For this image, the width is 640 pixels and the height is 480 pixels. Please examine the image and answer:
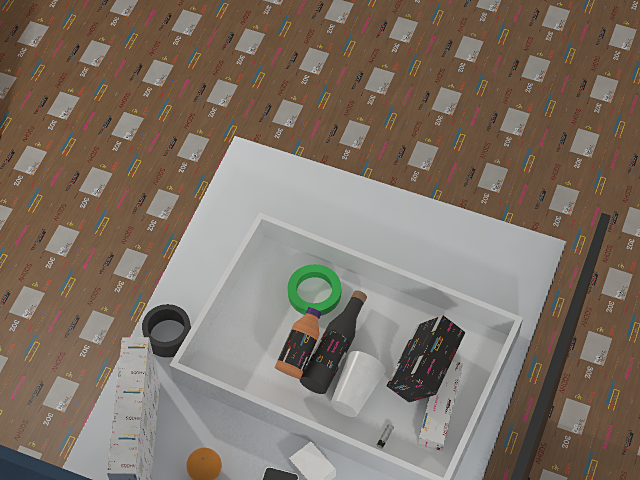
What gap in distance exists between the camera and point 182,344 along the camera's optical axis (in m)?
2.82

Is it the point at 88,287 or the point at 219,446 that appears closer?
the point at 219,446

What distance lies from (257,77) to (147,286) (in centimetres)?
80.9

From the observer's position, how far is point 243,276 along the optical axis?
298.2 centimetres

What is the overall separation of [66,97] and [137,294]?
2.477 ft

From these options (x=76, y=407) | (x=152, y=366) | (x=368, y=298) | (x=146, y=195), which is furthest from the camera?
(x=146, y=195)

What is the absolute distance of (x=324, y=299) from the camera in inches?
116.17

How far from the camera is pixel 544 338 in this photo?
3.91 m

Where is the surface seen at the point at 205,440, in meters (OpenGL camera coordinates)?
(-0.228, -0.400, -2.790)

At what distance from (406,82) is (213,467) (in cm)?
197.9

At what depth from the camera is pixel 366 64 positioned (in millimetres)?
4420

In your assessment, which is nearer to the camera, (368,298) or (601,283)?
(368,298)

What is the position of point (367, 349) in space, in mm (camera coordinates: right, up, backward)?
(98, -226, -2888)

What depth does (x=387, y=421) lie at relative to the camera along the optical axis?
110.38 inches

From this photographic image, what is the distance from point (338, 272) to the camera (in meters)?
2.98

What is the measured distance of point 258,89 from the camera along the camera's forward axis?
14.347ft

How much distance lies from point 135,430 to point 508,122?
2.07 m
